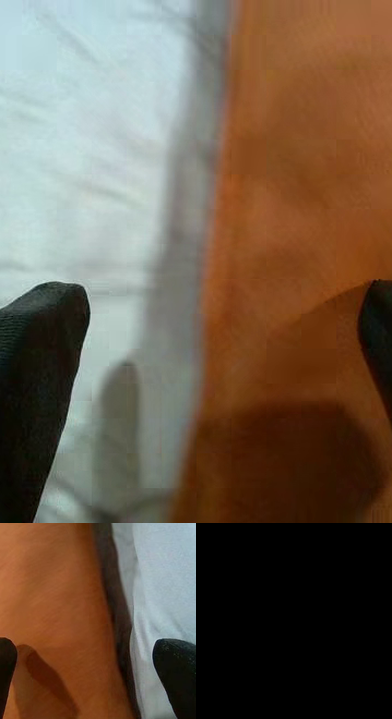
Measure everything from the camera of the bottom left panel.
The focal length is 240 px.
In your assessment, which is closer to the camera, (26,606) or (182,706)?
(182,706)

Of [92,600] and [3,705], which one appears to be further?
[92,600]

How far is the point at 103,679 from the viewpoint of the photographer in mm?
115

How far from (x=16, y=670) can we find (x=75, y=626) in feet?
0.12

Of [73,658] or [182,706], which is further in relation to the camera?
[73,658]

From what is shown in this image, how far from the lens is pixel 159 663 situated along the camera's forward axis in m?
0.10

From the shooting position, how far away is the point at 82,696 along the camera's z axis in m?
0.11

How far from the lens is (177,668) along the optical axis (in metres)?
0.09

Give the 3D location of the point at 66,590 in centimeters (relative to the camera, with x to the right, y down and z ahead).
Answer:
(-1.6, -1.6, 12.3)

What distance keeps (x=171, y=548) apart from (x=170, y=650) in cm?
5.1

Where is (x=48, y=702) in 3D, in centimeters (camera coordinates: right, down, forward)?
(-2.3, 3.8, 10.6)

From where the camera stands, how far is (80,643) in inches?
4.51

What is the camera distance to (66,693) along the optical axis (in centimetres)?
10.8

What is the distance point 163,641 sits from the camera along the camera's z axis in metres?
0.10

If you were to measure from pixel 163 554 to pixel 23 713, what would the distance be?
10.1cm

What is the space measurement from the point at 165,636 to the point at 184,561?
0.04 m

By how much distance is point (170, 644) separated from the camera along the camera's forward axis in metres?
0.09

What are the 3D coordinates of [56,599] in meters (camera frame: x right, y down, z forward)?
(-0.021, -0.011, 0.120)

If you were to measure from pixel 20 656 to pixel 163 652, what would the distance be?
6.6 cm

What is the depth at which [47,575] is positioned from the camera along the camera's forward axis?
0.408 feet
